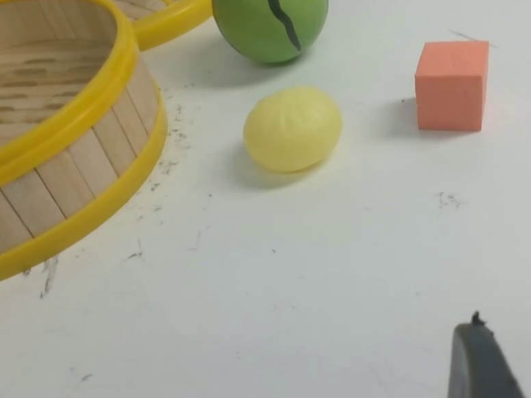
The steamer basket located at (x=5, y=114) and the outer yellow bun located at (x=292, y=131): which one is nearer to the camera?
That would be the outer yellow bun.
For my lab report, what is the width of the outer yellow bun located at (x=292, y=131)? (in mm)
It measures about 51 mm.
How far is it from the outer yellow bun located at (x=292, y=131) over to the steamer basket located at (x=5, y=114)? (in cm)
Somewhere around 19.6 cm.
